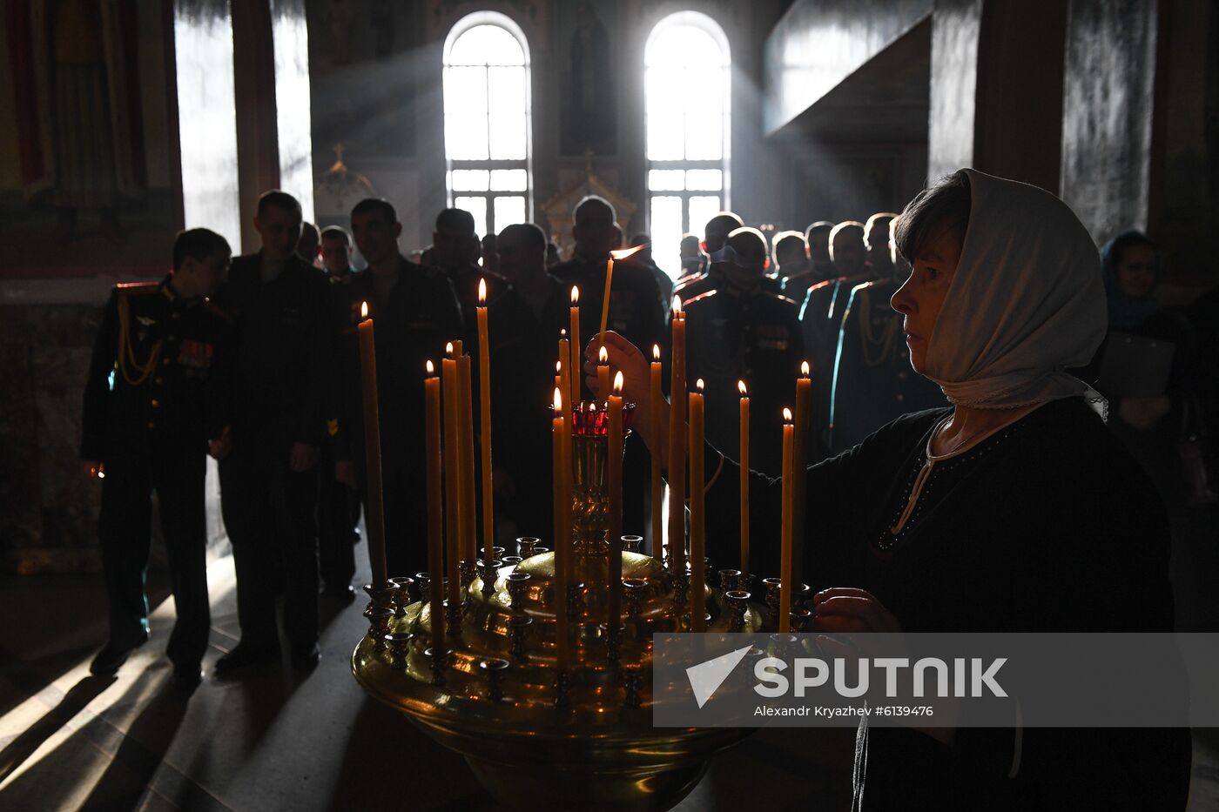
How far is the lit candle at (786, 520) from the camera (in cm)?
117.8
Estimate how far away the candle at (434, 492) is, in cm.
111.2
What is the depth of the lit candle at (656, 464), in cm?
134.7
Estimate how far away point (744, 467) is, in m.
1.364
